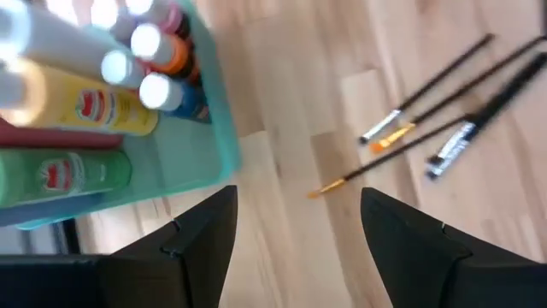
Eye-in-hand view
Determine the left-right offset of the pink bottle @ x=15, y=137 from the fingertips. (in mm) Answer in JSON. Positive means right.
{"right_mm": -222}
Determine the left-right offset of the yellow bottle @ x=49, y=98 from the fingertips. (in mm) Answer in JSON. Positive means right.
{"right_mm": -176}
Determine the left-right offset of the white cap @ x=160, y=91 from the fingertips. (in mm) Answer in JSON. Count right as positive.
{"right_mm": -102}
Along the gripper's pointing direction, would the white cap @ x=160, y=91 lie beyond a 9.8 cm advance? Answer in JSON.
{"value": true}
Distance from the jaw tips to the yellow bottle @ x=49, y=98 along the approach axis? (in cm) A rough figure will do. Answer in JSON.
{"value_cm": 11}
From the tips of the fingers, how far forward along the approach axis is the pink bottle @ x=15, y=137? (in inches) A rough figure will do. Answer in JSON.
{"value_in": 5}
